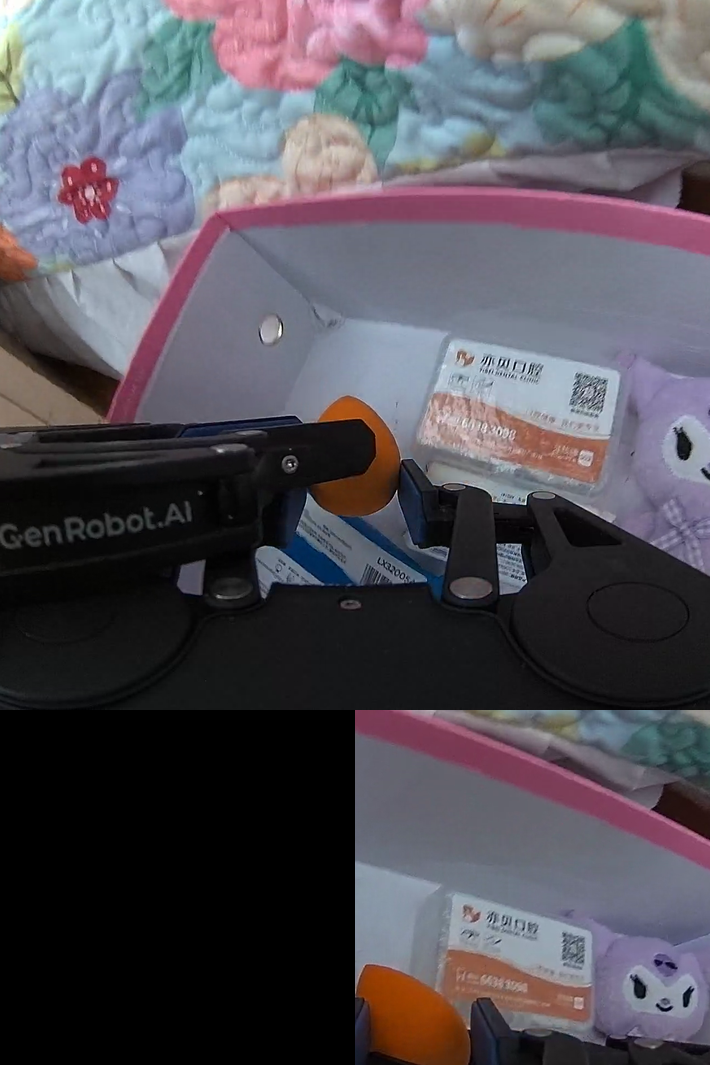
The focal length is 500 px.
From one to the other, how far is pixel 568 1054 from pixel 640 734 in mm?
153

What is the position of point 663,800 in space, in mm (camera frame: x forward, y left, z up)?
(280, -76, 48)

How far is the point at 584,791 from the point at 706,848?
0.071 metres

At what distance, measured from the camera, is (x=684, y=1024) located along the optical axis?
271 millimetres

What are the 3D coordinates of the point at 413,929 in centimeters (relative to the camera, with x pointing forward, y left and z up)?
(24.2, 5.8, -2.0)

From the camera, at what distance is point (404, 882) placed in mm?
248

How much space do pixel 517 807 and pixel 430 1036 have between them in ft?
0.315

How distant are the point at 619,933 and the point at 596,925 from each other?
0.84 inches

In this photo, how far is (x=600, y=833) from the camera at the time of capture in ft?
0.689

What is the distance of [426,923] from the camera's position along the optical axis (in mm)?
236

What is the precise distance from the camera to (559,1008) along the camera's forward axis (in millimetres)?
236

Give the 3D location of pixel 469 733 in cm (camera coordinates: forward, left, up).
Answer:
(15.9, 1.9, 5.0)

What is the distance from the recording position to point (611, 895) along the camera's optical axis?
0.844 ft

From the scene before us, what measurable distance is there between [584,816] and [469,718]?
0.061 metres

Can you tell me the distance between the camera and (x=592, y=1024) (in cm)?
24.8

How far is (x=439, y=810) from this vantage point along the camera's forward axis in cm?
19.6

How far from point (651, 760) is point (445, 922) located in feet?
0.388

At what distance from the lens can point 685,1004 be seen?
27.2 cm
